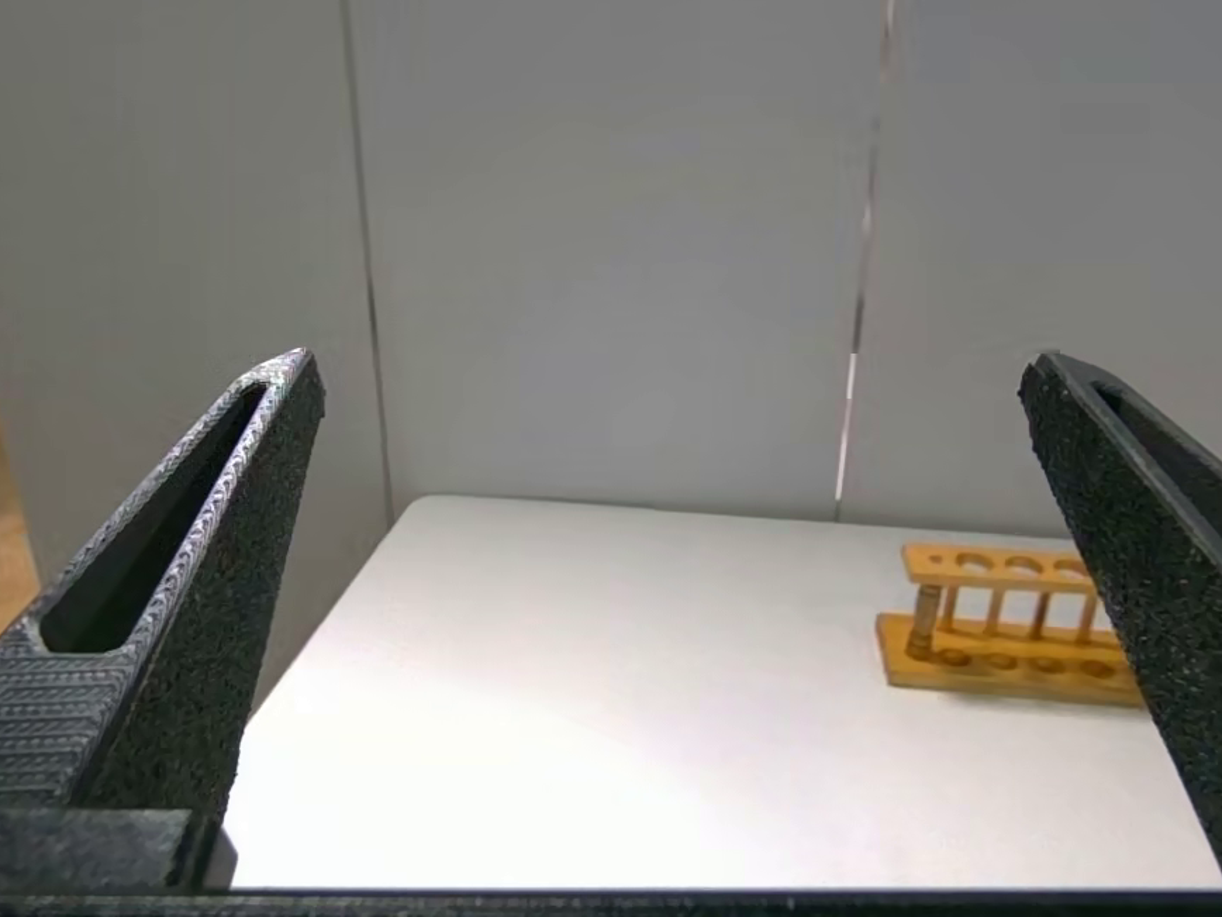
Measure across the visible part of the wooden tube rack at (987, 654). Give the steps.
Actual size: about 9.1 cm
Opposite edges: (1007, 694), (1020, 550)
Size in pixels = sqrt((1020 - 1007)^2 + (694 - 550)^2) = 145 px
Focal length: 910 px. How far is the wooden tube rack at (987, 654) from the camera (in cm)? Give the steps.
Depth = focal length * actual size / size in pixels = 910 * 9.1 / 145 = 57.1 cm
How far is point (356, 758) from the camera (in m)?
0.524
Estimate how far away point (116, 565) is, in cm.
8.6
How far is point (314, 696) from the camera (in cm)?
57.4
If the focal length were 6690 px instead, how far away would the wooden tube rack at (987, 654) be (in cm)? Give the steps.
Depth = focal length * actual size / size in pixels = 6690 * 9.1 / 145 = 419.9 cm
